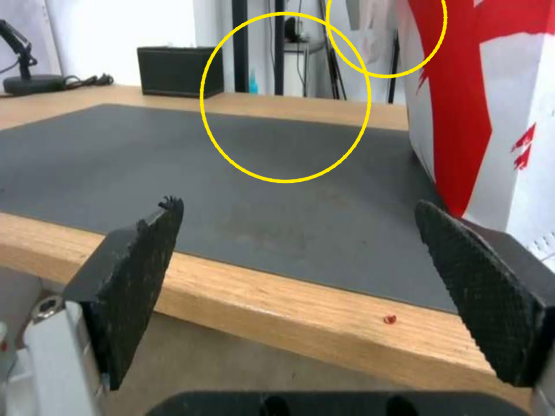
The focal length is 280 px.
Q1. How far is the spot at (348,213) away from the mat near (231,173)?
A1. 16.0 centimetres

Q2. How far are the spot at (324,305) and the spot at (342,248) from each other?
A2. roughly 5.9 centimetres

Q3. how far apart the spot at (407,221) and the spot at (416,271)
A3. About 6.6 centimetres, straight-line.

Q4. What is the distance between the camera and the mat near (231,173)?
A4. Somewhere near 37.6 centimetres.

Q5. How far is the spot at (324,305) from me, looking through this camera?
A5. Roughly 20.9 centimetres.

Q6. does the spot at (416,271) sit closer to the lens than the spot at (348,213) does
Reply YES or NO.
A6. YES

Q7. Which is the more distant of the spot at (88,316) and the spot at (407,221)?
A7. The spot at (407,221) is farther.

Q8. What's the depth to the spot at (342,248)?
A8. 25.6 centimetres, roughly.

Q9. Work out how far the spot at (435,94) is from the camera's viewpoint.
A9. Looks like 25.1 centimetres.

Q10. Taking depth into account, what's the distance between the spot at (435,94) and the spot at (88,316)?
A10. It's about 27.9 centimetres.

